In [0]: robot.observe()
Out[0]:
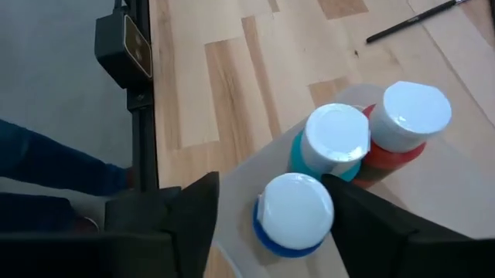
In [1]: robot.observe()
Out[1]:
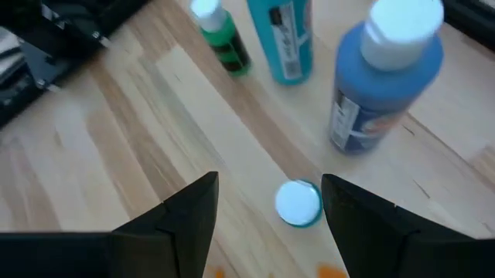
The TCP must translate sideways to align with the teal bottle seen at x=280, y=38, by 0.6in to the right.
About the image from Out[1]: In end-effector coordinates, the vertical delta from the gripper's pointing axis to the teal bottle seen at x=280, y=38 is 2.4in up.
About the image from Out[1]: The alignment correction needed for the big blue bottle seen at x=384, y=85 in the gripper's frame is 2.2in to the right and 1.5in up.
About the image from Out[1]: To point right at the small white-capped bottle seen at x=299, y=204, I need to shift 0.8in to the right and 1.5in down.
